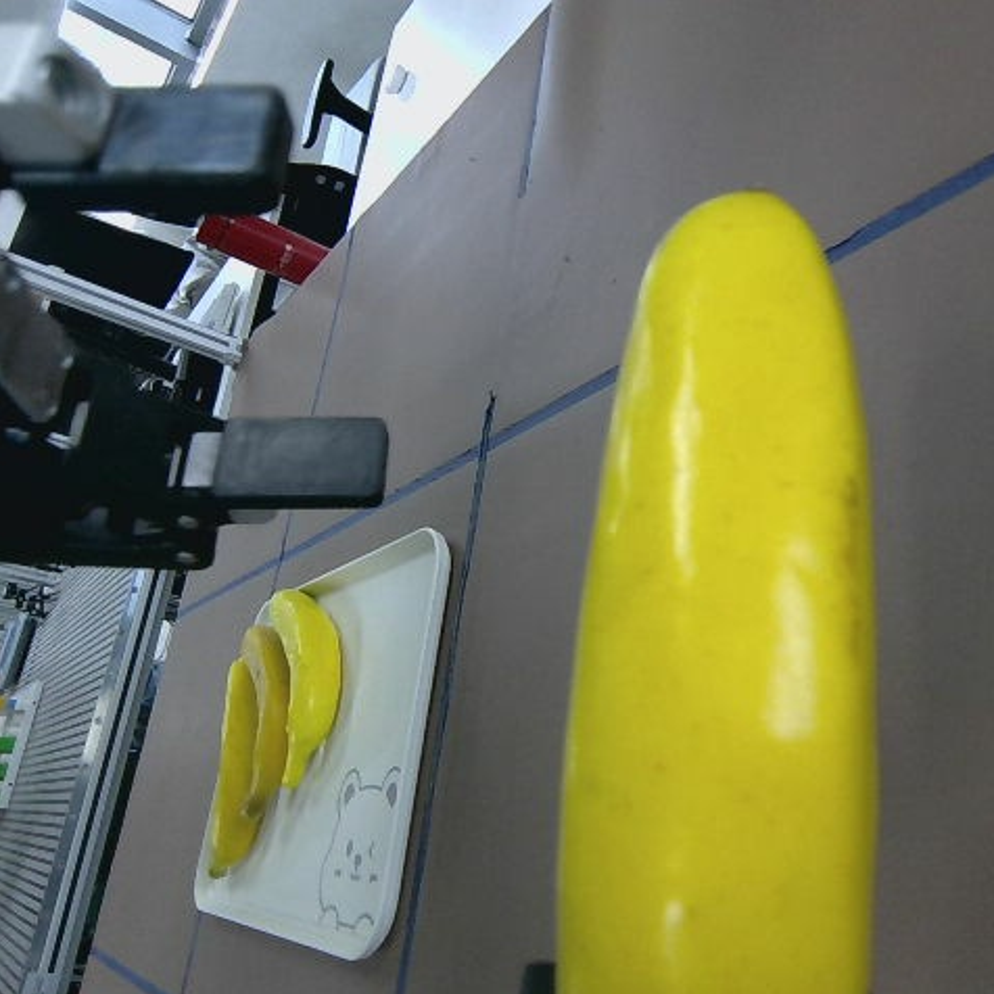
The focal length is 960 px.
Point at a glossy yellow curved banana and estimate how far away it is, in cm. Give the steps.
Location: (262, 650)
Endpoints: (264, 627), (268, 802)
Apparent size = sqrt((268 - 264)**2 + (802 - 627)**2) = 175 px
Real size ~ 14.4 cm
Depth = focal length * real size / apparent size = 960 * 14.4 / 175 = 79.0 cm
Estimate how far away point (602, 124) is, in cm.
64.5
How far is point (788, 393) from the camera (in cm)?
13.3
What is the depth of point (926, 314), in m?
0.36
